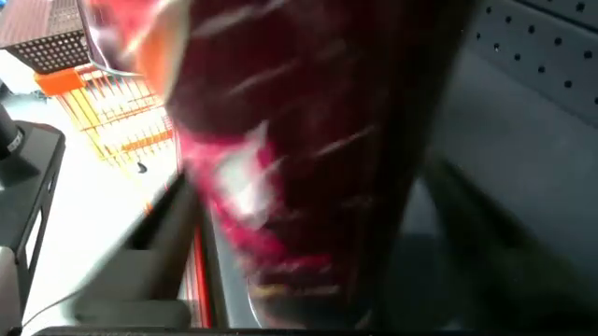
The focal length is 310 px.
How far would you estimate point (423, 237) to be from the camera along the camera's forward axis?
191 millimetres

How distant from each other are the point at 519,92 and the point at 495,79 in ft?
0.09

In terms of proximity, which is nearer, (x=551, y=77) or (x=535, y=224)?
(x=535, y=224)

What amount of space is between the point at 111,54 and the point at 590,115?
31.8 centimetres

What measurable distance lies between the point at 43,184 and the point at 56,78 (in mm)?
374

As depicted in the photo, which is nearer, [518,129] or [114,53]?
[114,53]

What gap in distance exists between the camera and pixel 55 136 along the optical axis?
0.42 meters

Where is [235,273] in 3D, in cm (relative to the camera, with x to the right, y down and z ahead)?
(-3.7, 6.4, 18.2)

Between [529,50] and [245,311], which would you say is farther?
[529,50]

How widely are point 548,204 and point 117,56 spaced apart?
0.28 m

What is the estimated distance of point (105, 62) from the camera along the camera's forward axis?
6.14 inches

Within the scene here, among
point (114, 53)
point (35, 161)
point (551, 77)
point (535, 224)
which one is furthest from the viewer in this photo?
point (35, 161)

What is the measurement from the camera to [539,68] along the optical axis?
0.827 ft

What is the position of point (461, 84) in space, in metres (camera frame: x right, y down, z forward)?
(0.166, -0.084, 0.307)

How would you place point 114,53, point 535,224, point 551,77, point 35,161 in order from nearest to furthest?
1. point 114,53
2. point 535,224
3. point 551,77
4. point 35,161

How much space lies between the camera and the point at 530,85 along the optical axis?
0.855 ft

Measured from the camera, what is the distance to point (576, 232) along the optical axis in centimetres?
19.0

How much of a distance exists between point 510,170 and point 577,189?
0.136 feet

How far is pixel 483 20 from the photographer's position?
29.1cm

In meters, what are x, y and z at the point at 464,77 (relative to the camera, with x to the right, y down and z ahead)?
(0.173, -0.092, 0.314)

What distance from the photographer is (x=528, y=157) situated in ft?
0.77

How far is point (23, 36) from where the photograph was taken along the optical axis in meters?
0.57

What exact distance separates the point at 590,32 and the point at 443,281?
0.680ft
